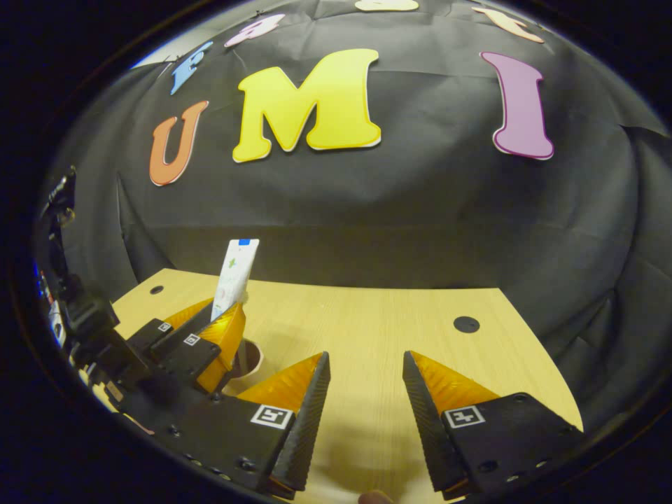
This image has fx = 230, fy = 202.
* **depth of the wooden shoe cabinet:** Wooden shoe cabinet not visible
* **pixel of the cup:** (249, 360)
